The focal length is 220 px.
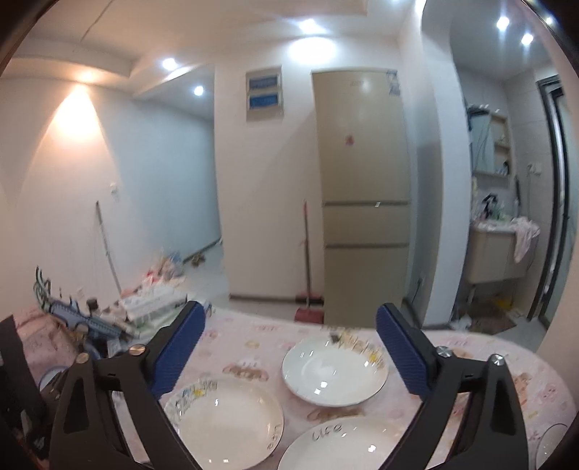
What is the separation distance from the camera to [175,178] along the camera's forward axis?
9.271ft

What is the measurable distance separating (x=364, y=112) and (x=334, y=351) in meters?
1.168

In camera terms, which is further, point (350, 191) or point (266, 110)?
point (266, 110)

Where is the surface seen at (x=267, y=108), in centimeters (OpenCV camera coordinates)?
(-16.8, -108.7, 158.5)

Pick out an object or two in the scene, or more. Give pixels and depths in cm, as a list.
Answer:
- tall beige fridge [363,195]: 115.2 cm
- pink patterned tablecloth [253,336]: 49.9 cm

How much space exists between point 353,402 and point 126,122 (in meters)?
2.985

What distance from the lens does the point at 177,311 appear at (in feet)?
1.702

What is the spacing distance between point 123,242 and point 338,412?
2548mm

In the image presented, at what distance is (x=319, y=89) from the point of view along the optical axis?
1037mm

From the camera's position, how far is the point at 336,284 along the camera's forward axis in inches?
51.87

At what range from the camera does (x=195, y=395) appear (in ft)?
1.012

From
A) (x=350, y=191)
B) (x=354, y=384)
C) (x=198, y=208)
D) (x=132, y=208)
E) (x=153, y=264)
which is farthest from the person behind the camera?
(x=198, y=208)

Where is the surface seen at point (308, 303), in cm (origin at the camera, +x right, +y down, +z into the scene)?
(15.4, 47.7, 166.7)

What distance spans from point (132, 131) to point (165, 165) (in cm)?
73.8

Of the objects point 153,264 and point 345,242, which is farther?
point 153,264

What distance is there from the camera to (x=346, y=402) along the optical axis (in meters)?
0.278

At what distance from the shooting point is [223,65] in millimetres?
1536

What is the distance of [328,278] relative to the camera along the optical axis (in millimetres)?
1318
